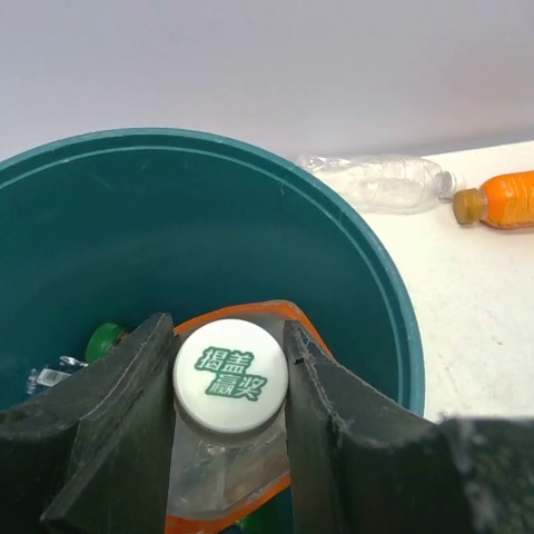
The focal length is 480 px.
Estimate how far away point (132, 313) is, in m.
0.38
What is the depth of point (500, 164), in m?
0.64
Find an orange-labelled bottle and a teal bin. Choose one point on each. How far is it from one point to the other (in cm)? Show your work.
Orange-labelled bottle: pixel (521, 199), depth ≈ 54.2 cm
Teal bin: pixel (128, 223), depth ≈ 30.4 cm
Difference in the image plane ≈ 39.0 cm
Depth difference = 54.2 - 30.4 = 23.8 cm
Straight-line distance = √(difference in the image plane² + depth difference²) = √(39.0² + 23.8²) = 45.7 cm
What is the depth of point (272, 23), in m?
0.45
